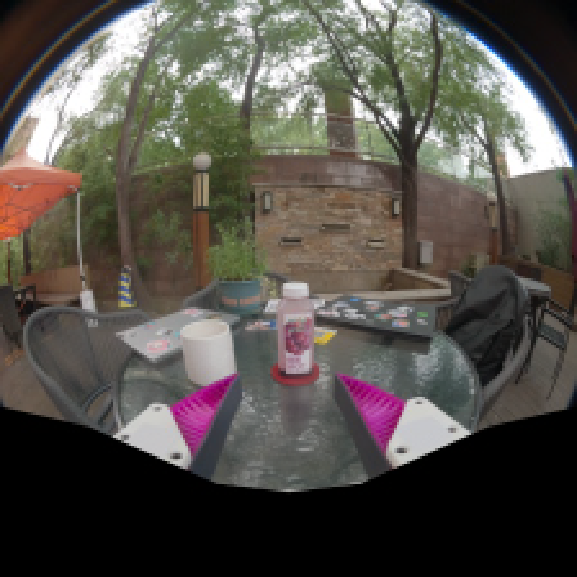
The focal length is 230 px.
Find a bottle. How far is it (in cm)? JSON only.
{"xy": [294, 312], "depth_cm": 36.4}
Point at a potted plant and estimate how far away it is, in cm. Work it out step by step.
Pixel: (238, 266)
Opposite edges: (209, 266), (264, 266)
Size in pixels = 264 − 209 = 55 px
Real size ≈ 17.5 cm
Distance from the camera = focal length × real size ÷ size in pixels = 230 × 17.5 ÷ 55 = 73.2 cm
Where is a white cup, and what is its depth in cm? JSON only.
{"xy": [207, 346], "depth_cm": 32.4}
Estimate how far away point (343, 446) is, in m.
0.215
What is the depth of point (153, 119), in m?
2.266
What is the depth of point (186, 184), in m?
2.655
